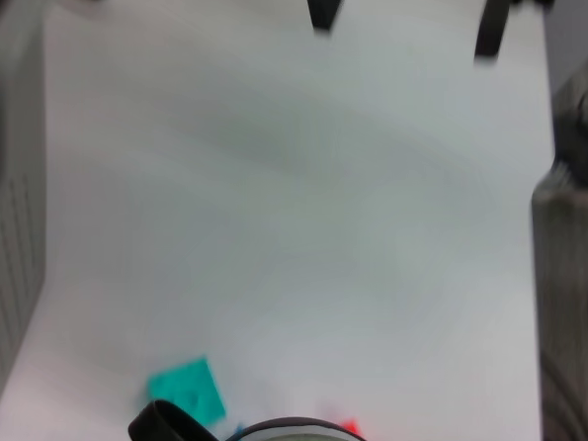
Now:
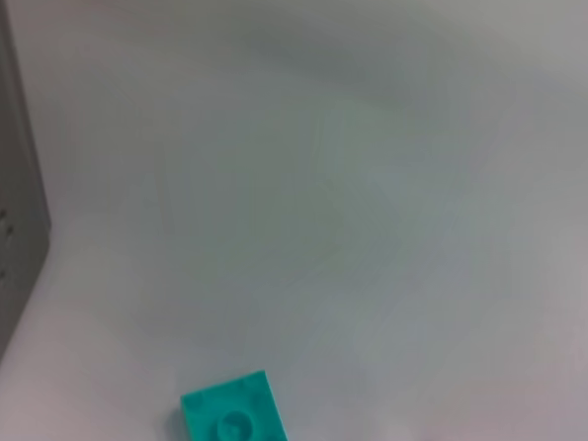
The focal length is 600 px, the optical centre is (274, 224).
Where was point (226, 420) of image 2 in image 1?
[180, 394]
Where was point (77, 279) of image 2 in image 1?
[63, 301]
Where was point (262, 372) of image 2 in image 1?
[203, 360]
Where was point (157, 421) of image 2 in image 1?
[129, 398]
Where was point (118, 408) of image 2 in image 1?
[99, 391]
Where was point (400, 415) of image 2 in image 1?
[303, 385]
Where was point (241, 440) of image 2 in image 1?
[191, 404]
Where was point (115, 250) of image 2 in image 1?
[90, 279]
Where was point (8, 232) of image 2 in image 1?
[31, 263]
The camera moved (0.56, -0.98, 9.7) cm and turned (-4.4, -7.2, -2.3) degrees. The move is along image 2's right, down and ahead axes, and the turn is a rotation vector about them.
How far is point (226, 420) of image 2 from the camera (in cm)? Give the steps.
Same point in image 1: (180, 394)
Lens distortion: small
With the camera's turn undone = (180, 394) rotated by (4.4, 7.2, 2.3) degrees = (252, 341)
Shift in y = 341 − 420 = -79 px
Pixels from centre = 341 − 224 = 117 px
Depth = (focal length × move down − pixels from centre × move ahead) / shift = (600 × (-0.98) − 117 × 9.7) / (-79) = (-588 − 1134.9) / (-79) = -1722.9 / (-79) = 21.8 cm
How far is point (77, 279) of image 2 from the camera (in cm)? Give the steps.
Same point in image 1: (63, 301)
Lens distortion: small
With the camera's turn undone = (63, 301) rotated by (4.4, 7.2, 2.3) degrees = (144, 246)
Shift in x = 144 − 77 = 67 px
Pixels from centre = 144 − 274 = -130 px
Depth = (focal length × move right − pixels from centre × move ahead) / shift = (600 × 0.56 − (-130) × 9.7) / 67 = (336 − (-1261)) / 67 = 1597 / 67 = 23.8 cm
